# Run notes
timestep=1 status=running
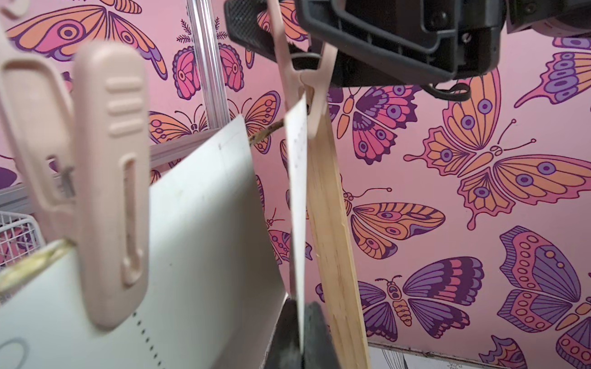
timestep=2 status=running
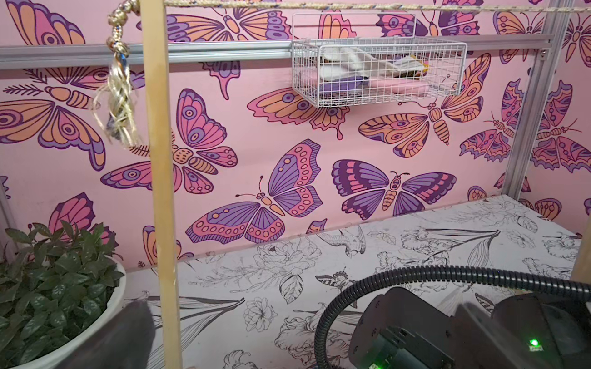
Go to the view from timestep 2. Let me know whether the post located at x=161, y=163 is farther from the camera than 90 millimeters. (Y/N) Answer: Y
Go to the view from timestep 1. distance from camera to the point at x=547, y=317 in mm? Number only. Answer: 517
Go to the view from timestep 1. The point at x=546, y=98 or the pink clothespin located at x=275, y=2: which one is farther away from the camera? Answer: point at x=546, y=98
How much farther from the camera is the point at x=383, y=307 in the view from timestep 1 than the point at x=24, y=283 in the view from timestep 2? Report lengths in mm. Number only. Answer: 269
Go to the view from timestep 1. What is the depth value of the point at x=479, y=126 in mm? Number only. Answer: 468
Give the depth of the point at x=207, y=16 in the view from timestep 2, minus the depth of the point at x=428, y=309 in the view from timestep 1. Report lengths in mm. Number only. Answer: -98
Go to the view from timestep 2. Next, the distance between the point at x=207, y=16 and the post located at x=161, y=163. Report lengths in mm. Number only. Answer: 404
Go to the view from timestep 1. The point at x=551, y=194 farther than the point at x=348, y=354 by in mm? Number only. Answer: 197
